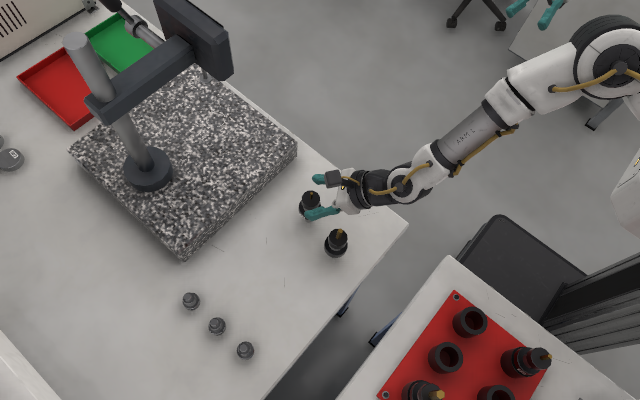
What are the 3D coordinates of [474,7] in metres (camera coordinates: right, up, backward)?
(0.832, 1.037, -2.412)

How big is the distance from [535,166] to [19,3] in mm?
1942

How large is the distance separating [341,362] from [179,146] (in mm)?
1022

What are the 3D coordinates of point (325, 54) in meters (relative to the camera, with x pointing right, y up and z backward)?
(0.027, 0.715, -2.200)

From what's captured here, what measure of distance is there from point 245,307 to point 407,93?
155.7 centimetres

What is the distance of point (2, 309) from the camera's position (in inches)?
32.85

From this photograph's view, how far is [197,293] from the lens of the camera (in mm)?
871

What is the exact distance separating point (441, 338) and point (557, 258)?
915 mm

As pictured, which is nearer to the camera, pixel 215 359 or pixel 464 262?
pixel 215 359

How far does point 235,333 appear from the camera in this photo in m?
0.84

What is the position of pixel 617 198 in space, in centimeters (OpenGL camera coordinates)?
(50.5, 0.3, -76.0)

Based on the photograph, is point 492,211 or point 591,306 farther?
point 492,211

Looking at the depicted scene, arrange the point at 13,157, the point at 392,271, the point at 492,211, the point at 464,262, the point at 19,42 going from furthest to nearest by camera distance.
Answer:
the point at 492,211
the point at 392,271
the point at 464,262
the point at 19,42
the point at 13,157

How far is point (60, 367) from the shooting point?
31.47 inches

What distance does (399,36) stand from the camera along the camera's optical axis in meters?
2.28

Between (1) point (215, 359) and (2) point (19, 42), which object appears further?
(2) point (19, 42)

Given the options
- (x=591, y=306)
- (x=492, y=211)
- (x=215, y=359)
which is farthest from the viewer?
(x=492, y=211)

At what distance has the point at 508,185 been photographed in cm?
195.2

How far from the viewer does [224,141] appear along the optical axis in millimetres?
952

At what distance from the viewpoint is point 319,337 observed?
5.334ft

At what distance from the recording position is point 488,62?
225.0cm

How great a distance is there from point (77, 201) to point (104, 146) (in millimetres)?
129

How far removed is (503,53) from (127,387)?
88.15 inches
